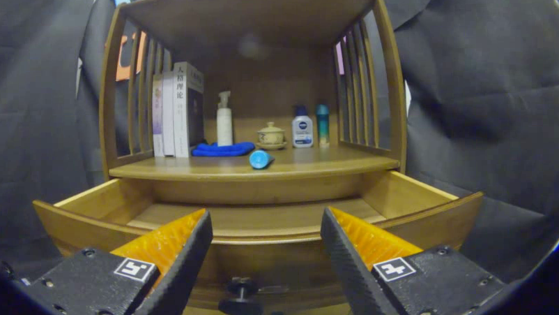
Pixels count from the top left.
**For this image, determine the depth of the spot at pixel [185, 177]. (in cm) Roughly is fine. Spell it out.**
Thirty-four centimetres

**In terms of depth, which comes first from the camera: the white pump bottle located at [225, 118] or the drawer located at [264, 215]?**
The drawer

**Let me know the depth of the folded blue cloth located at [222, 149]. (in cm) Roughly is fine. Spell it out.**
Fifty-five centimetres

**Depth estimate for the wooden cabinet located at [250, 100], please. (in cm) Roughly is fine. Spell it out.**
Sixty-seven centimetres

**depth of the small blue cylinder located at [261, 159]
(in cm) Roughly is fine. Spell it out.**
Thirty-eight centimetres

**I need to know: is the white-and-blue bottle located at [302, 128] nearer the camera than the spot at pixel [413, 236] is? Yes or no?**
No

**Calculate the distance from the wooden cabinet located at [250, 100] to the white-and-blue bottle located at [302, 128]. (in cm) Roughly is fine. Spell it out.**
Nineteen centimetres

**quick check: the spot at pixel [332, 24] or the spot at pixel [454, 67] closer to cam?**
The spot at pixel [332, 24]

